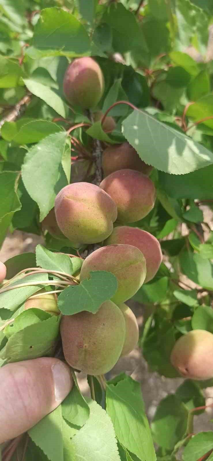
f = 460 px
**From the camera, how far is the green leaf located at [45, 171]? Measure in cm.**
27.0 centimetres

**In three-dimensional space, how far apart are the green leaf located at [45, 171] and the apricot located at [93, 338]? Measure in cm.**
10.7 centimetres

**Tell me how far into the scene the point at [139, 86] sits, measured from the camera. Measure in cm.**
34.5 centimetres

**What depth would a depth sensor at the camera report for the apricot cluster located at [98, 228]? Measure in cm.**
24.2 centimetres

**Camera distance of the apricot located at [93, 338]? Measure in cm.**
21.2 centimetres

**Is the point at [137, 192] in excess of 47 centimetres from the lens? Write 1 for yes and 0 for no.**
0

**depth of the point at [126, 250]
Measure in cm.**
22.7 centimetres

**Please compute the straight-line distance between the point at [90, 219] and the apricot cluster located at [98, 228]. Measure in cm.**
0.7 centimetres

